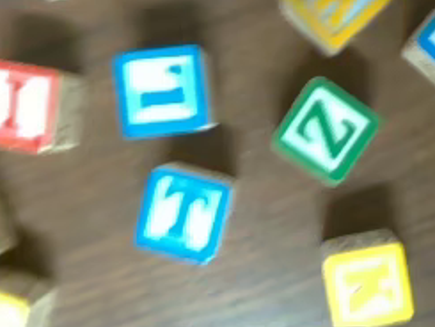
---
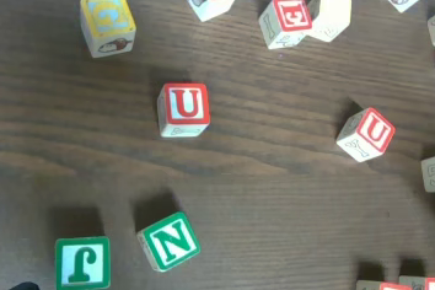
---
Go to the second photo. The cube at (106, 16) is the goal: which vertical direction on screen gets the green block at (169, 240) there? up
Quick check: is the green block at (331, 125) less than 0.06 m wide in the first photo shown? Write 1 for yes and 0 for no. 1
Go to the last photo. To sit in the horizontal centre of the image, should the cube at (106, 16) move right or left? right
